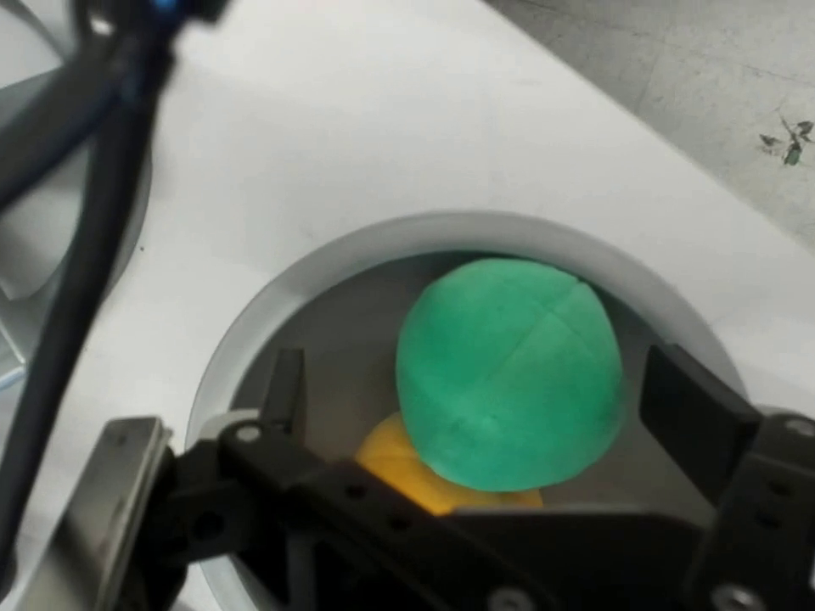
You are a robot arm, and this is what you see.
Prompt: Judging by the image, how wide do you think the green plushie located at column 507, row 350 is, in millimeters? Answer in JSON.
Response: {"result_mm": 54}

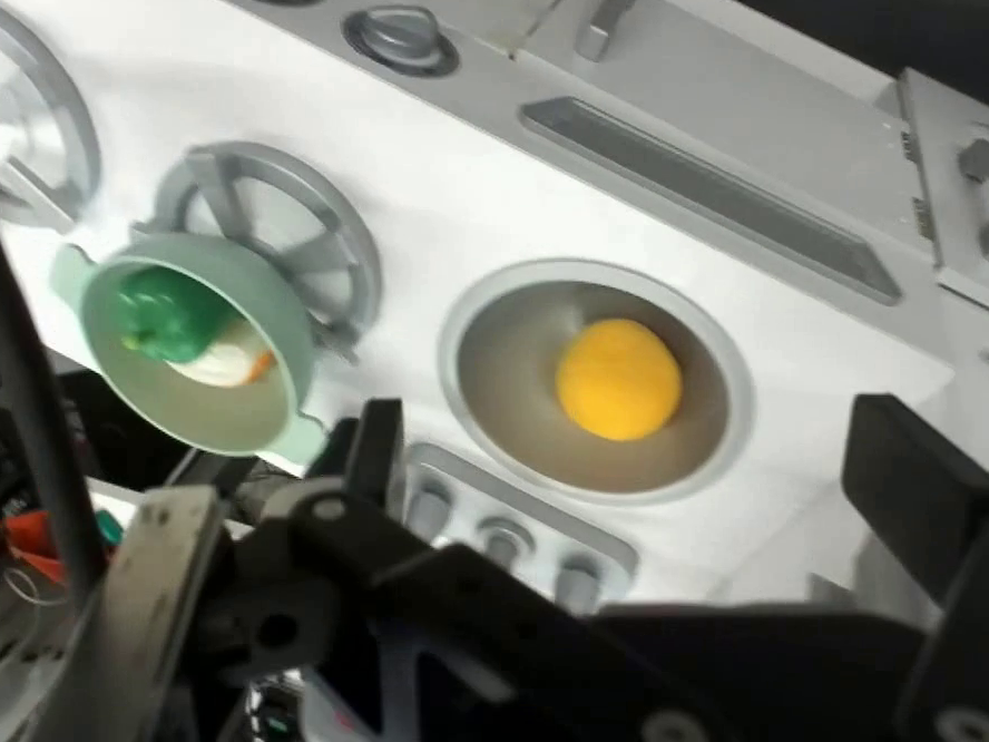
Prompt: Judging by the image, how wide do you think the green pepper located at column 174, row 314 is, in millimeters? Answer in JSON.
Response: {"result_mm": 47}

